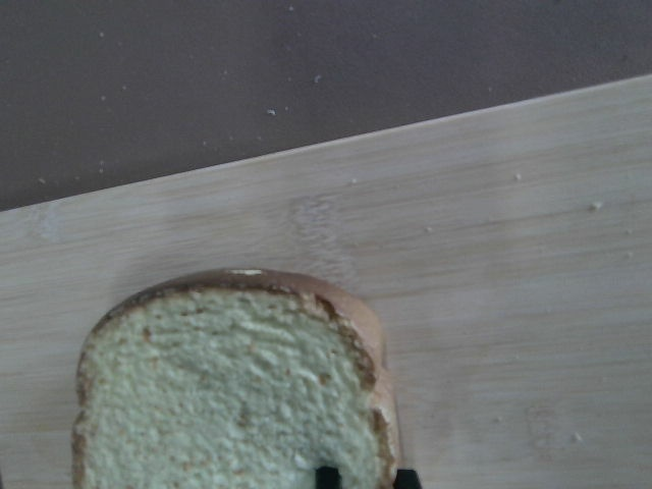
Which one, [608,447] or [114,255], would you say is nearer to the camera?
[608,447]

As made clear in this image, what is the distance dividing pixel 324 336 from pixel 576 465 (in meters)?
0.09

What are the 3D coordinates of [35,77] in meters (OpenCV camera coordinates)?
(-0.125, -0.071, 0.201)

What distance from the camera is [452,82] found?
0.17 m

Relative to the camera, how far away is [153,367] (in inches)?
6.12

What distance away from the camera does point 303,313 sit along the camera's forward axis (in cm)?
14.5

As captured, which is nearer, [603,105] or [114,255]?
[603,105]

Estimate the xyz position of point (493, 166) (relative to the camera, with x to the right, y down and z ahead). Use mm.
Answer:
(53, -24, 150)

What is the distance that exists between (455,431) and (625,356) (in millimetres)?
58

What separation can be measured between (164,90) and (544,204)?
0.15m

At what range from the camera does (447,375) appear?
6.18 inches

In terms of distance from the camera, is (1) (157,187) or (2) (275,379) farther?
(1) (157,187)

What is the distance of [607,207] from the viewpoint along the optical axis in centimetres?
14.4

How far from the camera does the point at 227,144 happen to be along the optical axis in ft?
0.61

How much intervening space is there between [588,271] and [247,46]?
144mm

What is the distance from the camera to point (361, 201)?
159 millimetres

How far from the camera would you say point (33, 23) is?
0.20 meters

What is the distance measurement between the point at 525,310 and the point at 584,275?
2.1 centimetres

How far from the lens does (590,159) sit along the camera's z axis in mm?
144

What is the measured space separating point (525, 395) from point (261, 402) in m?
0.09

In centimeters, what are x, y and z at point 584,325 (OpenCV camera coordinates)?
(8.0, 2.6, 14.7)
